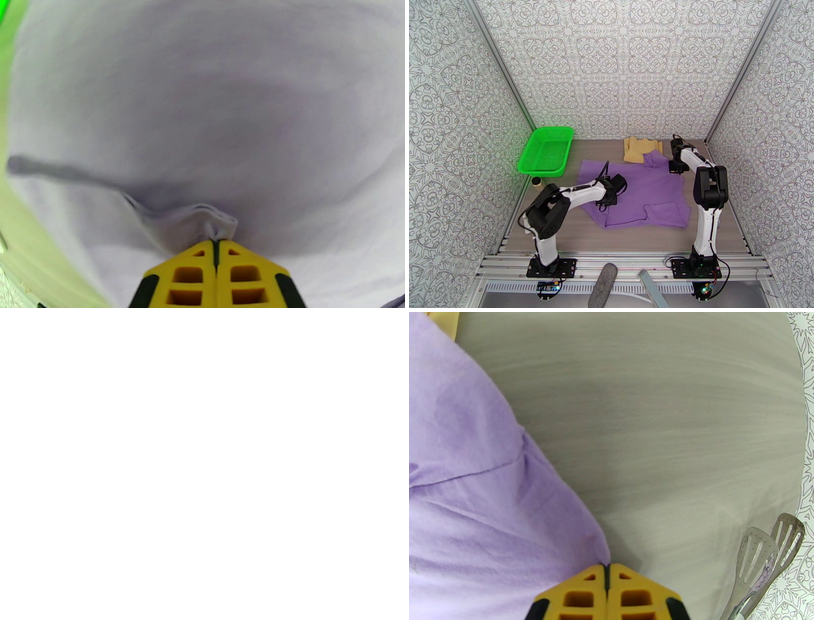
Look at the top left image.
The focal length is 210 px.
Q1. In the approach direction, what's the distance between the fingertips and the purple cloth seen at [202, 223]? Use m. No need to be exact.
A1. It's 0.01 meters.

